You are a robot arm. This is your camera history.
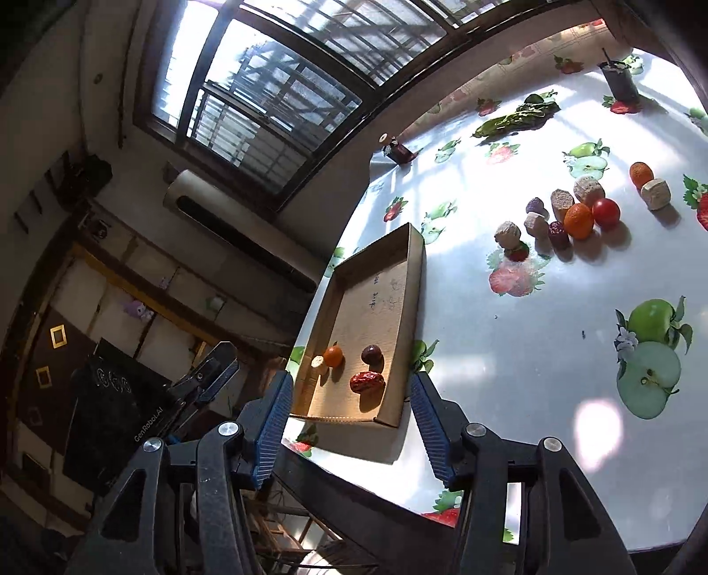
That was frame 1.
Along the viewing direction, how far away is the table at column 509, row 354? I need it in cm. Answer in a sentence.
Measured from the camera, the table at column 509, row 354 is 21.0 centimeters away.

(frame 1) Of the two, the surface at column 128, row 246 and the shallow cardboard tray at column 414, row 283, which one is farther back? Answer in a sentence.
Of the surface at column 128, row 246 and the shallow cardboard tray at column 414, row 283, the camera is farther from the surface at column 128, row 246.

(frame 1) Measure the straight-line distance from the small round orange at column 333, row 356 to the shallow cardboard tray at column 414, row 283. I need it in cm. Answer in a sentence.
The vector from the small round orange at column 333, row 356 to the shallow cardboard tray at column 414, row 283 has a length of 15.8 centimeters.

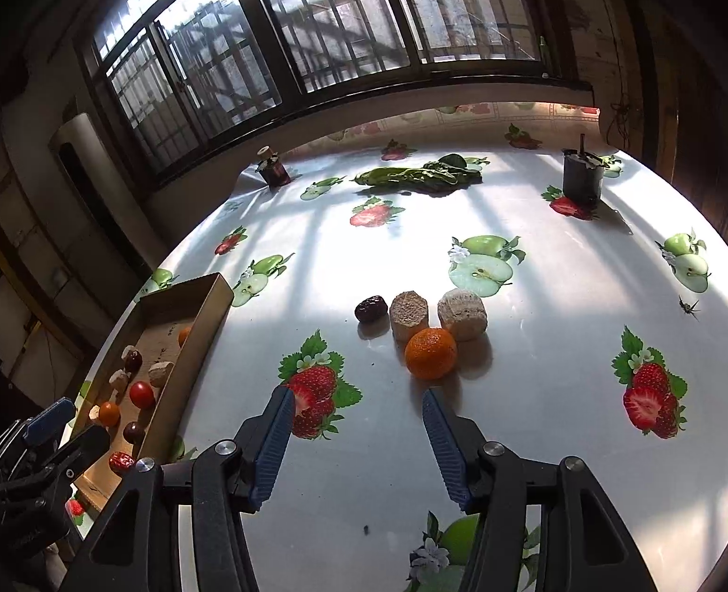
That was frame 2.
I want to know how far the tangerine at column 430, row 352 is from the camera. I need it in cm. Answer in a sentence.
The tangerine at column 430, row 352 sits 17.1 centimeters from the camera.

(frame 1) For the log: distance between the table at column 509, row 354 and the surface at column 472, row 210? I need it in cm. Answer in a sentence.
The actual distance between the table at column 509, row 354 and the surface at column 472, row 210 is close to 23.3 centimeters.

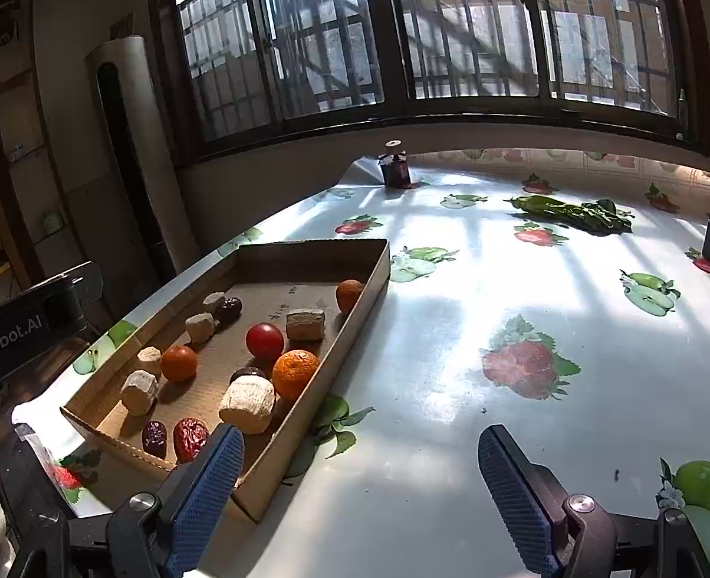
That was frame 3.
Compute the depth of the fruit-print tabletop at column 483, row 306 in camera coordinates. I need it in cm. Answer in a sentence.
Relative to the camera, the fruit-print tabletop at column 483, row 306 sits at a depth of 30.9 centimeters.

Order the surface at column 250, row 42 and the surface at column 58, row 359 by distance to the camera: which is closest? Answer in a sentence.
Between the surface at column 58, row 359 and the surface at column 250, row 42, the nearer to the camera turns out to be the surface at column 58, row 359.

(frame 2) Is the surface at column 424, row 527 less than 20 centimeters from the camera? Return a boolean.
True

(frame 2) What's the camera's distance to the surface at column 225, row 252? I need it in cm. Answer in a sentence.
The surface at column 225, row 252 has a depth from the camera of 44.6 centimeters.

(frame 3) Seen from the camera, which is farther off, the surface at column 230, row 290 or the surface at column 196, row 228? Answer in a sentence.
Between the surface at column 230, row 290 and the surface at column 196, row 228, the one lying at greater depth is the surface at column 196, row 228.

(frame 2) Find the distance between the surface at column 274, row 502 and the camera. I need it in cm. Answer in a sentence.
The depth of the surface at column 274, row 502 is 14.8 centimeters.

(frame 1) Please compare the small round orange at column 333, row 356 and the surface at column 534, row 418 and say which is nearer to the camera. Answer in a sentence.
Comparing the small round orange at column 333, row 356 and the surface at column 534, row 418, the smaller distance from the camera belongs to the surface at column 534, row 418.

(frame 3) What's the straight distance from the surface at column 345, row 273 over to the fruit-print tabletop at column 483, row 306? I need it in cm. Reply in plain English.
Straight-line distance, the surface at column 345, row 273 to the fruit-print tabletop at column 483, row 306: 16.1 centimeters.

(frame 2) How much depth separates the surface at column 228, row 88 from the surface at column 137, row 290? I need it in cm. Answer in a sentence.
Taking the surface at column 228, row 88 as the reference, the surface at column 137, row 290 is farther away by 48.4 centimeters.

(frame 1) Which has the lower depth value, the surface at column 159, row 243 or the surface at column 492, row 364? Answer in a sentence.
Between the surface at column 159, row 243 and the surface at column 492, row 364, the one closer to the camera is the surface at column 492, row 364.

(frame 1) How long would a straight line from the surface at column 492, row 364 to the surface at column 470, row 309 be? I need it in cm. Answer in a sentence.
From the surface at column 492, row 364 to the surface at column 470, row 309 it is 7.3 centimeters.

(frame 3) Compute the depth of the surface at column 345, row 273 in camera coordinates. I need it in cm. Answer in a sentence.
The surface at column 345, row 273 appears at a camera distance of 40.5 centimeters.

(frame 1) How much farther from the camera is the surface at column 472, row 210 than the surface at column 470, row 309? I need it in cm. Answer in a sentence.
The surface at column 472, row 210 is more remote from the camera than the surface at column 470, row 309 by 7.7 centimeters.

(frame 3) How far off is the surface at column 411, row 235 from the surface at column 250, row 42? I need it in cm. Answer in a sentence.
Going straight from the surface at column 250, row 42 to the surface at column 411, row 235 covers 170.7 centimeters.

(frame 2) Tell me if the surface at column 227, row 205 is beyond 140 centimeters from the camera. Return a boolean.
False

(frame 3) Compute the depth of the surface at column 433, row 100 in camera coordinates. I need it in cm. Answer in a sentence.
The depth of the surface at column 433, row 100 is 135.0 centimeters.

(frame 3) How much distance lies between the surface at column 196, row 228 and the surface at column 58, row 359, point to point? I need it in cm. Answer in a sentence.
In the real scene, the surface at column 196, row 228 and the surface at column 58, row 359 are separated by 129.6 centimeters, point to point.

